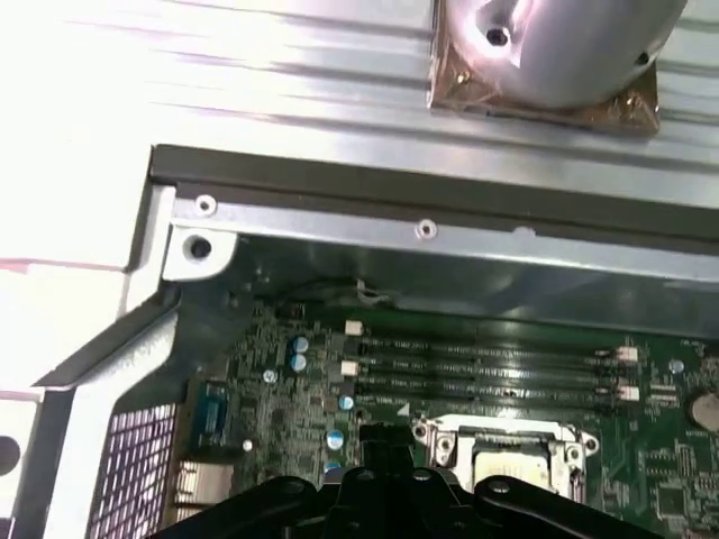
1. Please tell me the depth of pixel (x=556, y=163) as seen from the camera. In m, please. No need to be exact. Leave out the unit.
0.30
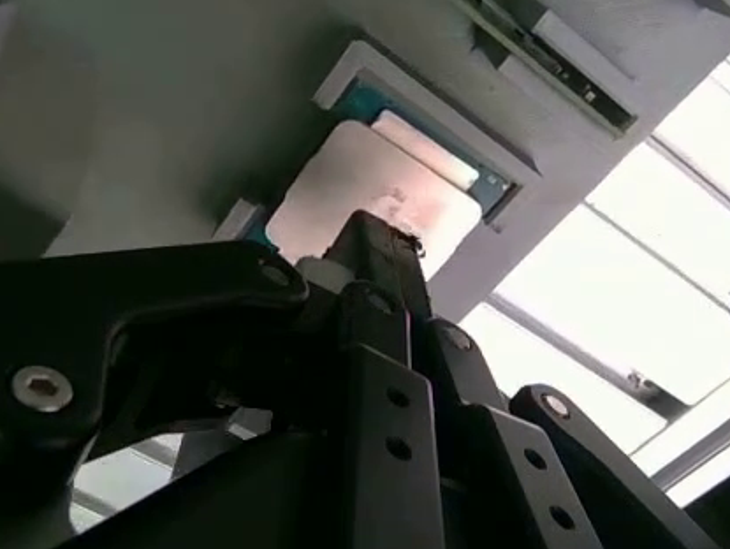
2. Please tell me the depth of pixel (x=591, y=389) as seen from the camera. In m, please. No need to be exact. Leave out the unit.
0.23
